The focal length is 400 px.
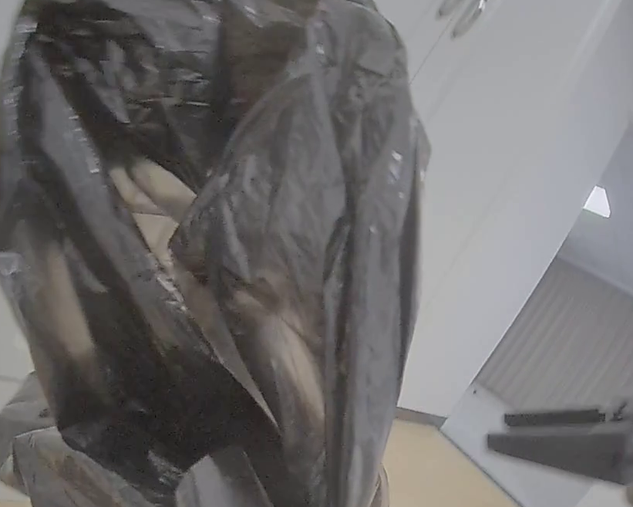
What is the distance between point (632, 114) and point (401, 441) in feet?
8.022

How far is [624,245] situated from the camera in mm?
4217

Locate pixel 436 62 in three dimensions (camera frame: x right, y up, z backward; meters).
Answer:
(0.188, 0.315, -0.636)

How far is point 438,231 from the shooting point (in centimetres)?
78.6

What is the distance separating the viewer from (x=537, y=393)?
498.4cm

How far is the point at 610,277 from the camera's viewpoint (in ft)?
16.802

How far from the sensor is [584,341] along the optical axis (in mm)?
5020

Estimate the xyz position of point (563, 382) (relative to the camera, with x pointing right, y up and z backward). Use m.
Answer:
(3.549, -1.621, -4.930)

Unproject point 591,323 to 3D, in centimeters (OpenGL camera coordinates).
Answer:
(397.0, -77.8, -506.2)

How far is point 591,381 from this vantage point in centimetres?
467.9

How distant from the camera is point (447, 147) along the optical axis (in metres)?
0.719

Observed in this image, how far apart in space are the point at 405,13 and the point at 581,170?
2.072 metres

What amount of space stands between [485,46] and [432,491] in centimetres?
151.6

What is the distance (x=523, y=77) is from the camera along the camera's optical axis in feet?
2.476

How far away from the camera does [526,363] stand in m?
5.291
